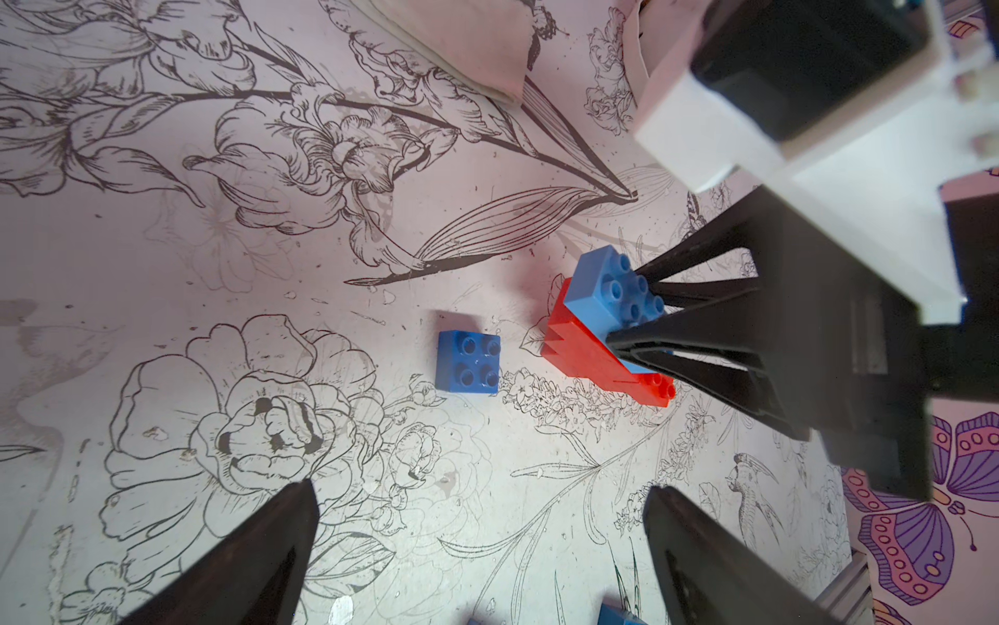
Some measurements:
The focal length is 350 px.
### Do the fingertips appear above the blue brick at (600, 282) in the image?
No.

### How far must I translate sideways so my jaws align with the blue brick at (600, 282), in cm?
About 6 centimetres right.

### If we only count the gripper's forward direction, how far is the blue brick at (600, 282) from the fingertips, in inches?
4 inches from the fingertips.

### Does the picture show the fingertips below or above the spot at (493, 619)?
The fingertips appear above the spot at (493, 619) in the picture.

